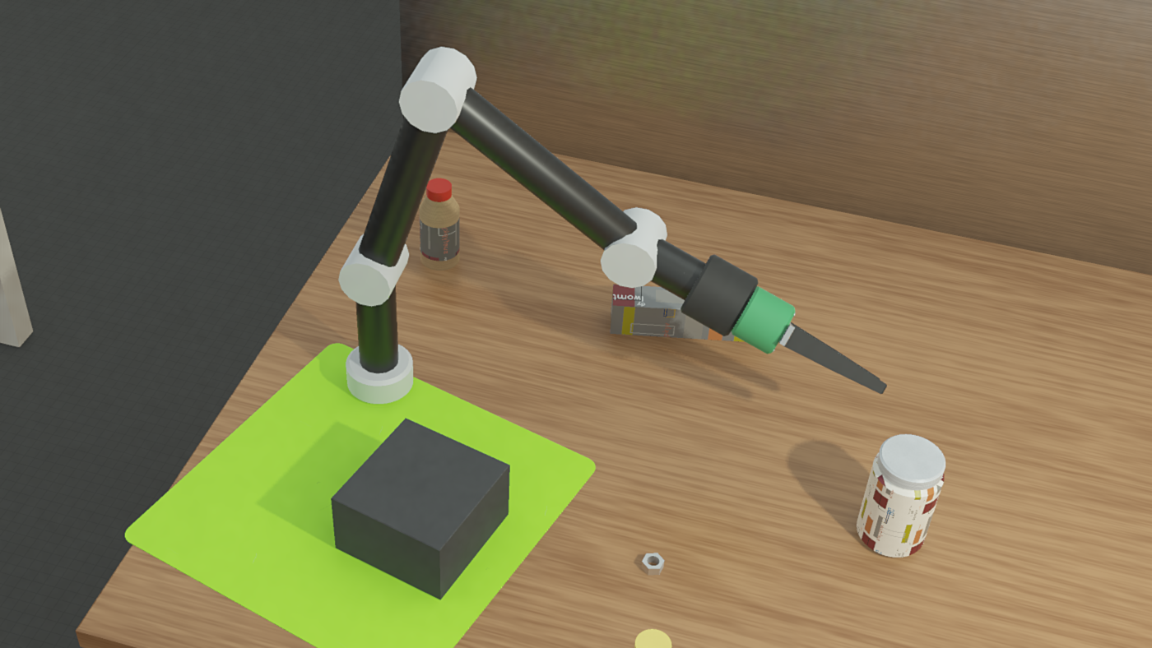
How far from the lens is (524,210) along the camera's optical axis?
1.858m

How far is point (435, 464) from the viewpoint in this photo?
4.662 ft

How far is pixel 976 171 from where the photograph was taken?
5.898 ft

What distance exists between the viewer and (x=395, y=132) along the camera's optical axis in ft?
10.728

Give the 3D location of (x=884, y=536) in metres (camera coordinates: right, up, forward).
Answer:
(0.306, -0.211, 1.438)

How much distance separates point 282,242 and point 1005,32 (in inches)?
66.83

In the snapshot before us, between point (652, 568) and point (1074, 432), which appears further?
point (1074, 432)

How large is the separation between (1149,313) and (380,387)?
0.936m

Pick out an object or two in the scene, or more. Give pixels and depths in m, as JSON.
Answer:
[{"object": "nut", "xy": [652, 559], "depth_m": 1.437}, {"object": "jar", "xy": [901, 495], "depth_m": 1.395}]

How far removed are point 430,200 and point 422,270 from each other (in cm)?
9.9

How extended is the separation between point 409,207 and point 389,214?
0.021m

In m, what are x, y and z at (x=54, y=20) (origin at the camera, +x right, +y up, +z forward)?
(-1.276, 0.742, 3.552)

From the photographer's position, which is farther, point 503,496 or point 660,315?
point 660,315

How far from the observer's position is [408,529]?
4.455 ft

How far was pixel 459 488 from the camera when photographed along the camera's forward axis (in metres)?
1.399

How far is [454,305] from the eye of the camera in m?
1.714

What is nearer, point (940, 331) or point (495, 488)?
point (495, 488)

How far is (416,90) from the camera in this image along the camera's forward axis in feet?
4.277
